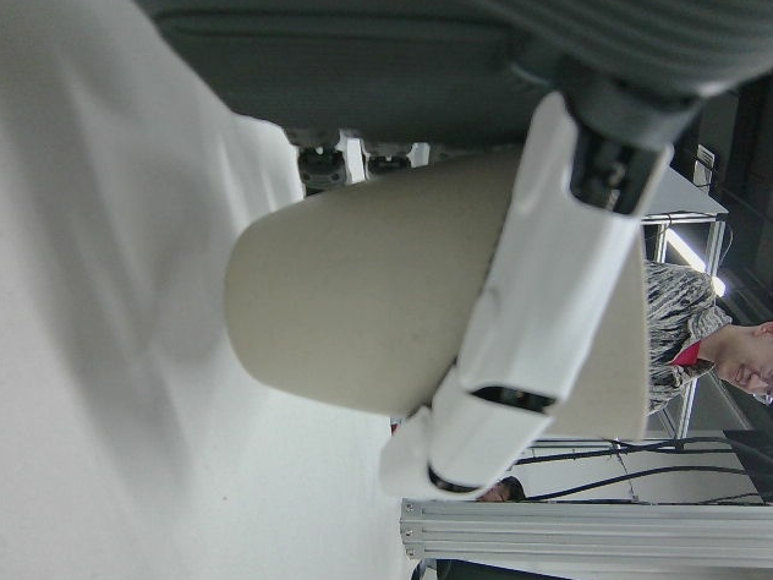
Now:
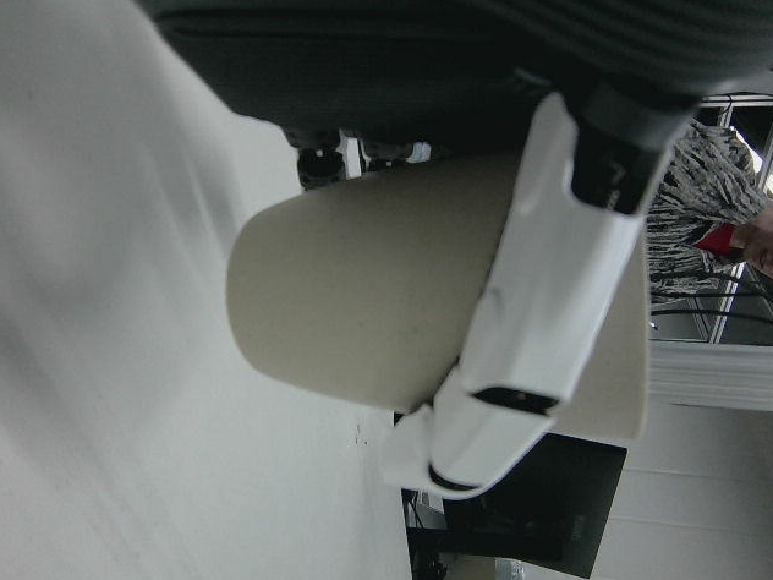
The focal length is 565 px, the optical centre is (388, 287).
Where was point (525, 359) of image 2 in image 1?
moved
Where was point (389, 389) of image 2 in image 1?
moved
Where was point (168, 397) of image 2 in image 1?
out of view
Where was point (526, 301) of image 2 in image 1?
moved
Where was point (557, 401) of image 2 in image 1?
on the gripper
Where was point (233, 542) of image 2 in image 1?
out of view
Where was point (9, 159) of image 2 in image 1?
[200, 495]
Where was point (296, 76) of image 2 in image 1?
on the gripper
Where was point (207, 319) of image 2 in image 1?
[299, 556]
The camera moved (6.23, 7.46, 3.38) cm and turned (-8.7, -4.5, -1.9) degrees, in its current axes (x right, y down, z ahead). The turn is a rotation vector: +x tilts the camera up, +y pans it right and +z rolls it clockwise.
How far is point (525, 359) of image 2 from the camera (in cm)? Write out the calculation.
Match in image 1: it moved, so can't triangulate
Estimated depth: about 8.3 cm
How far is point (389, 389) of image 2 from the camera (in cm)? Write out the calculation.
Match in image 1: it moved, so can't triangulate
Estimated depth: about 12.1 cm
